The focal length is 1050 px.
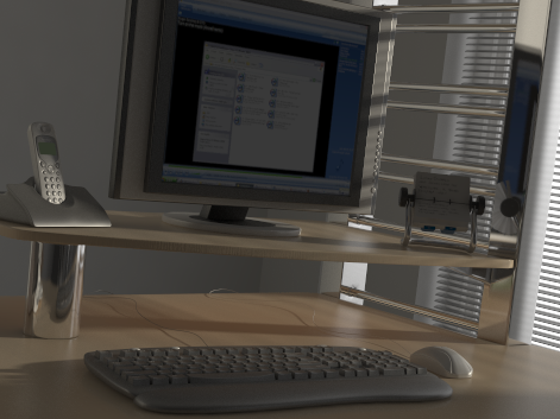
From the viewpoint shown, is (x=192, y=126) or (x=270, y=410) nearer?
(x=270, y=410)

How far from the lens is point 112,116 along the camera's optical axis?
345 centimetres

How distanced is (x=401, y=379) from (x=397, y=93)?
6.69ft

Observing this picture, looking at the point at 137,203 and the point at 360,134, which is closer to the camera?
the point at 360,134

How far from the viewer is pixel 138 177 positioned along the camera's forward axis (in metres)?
1.70

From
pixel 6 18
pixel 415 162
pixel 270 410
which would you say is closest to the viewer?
pixel 270 410

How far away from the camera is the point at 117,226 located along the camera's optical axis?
1703 mm

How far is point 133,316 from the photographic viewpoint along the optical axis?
5.90ft

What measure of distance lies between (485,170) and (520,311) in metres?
0.28

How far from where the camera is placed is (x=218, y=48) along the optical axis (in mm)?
1742

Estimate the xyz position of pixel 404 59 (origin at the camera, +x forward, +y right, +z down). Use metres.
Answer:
(3.34, 0.40, -0.47)

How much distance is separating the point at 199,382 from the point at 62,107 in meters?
2.18

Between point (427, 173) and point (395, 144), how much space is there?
4.84 feet

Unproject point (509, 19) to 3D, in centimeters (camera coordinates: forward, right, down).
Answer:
(321, 70, -59)

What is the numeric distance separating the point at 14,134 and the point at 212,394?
217 centimetres

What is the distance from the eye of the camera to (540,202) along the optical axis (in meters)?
1.88

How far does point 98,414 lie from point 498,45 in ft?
7.30

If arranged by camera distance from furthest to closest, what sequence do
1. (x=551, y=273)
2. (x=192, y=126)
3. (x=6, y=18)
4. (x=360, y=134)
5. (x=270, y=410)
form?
(x=6, y=18)
(x=551, y=273)
(x=360, y=134)
(x=192, y=126)
(x=270, y=410)

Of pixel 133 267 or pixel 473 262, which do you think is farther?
pixel 133 267

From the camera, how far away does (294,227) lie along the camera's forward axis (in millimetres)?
1896

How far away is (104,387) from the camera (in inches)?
51.5

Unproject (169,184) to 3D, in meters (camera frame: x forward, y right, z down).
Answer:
(1.72, -0.18, -0.04)

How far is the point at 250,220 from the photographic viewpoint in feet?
6.39
